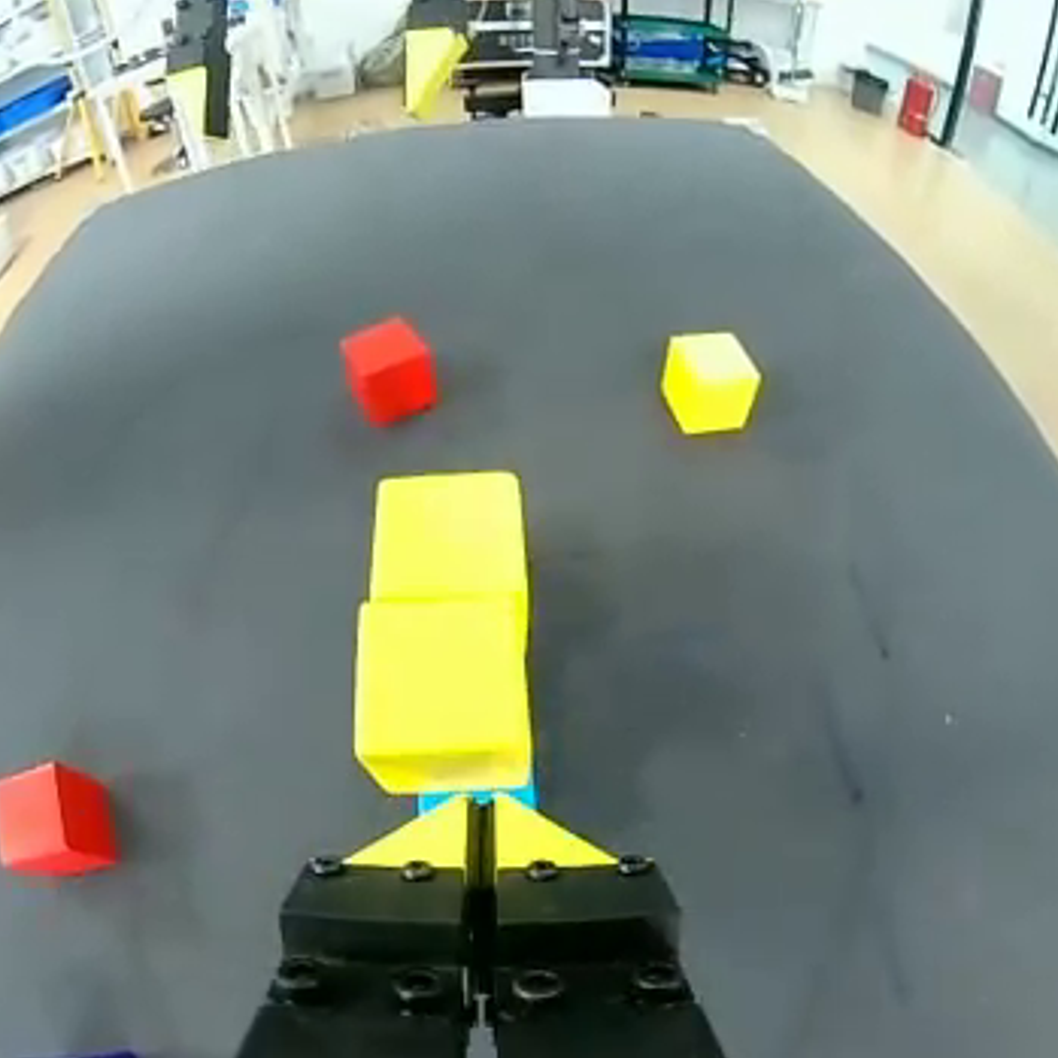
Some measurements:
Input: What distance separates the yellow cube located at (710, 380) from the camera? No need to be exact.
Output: 0.24 m.
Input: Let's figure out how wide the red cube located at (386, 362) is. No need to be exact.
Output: 0.04 m.
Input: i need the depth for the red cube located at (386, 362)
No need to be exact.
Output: 0.25 m.
